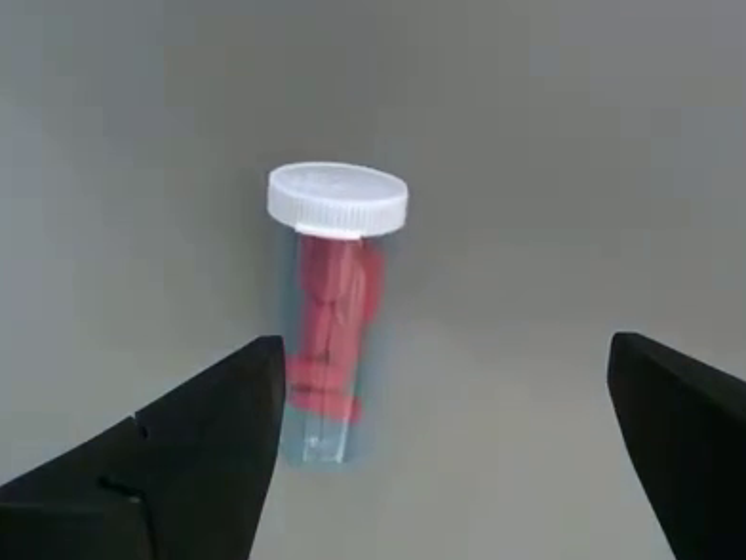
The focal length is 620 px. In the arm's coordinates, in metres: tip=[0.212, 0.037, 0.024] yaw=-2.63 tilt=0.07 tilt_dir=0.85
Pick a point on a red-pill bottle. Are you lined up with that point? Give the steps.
Red-pill bottle: pixel (337, 202)
Where the gripper would land: (458, 301)
Offset right in the image ≈ -0.023 m
Offset up in the image ≈ 0.027 m
Image right, in the arm's axes = (cos(yaw), sin(yaw)) = (cos(-2.63), sin(-2.63)) = (-0.872, -0.490)
Image up, in the arm's axes = (-sin(yaw), cos(yaw)) = (0.490, -0.872)
Move = offset right * image right + offset up * image up = -0.023 * (-0.872, -0.490) + 0.027 * (0.490, -0.872) = (0.033, -0.012) m
New position = tip + move = (0.212, 0.037) + (0.033, -0.012) = (0.245, 0.025) m
Distance to move = sqrt(0.033^2 + (-0.012)^2) = 0.035 m
Lined up (within 0.02 m)? 0.035 >= 0.02, so no
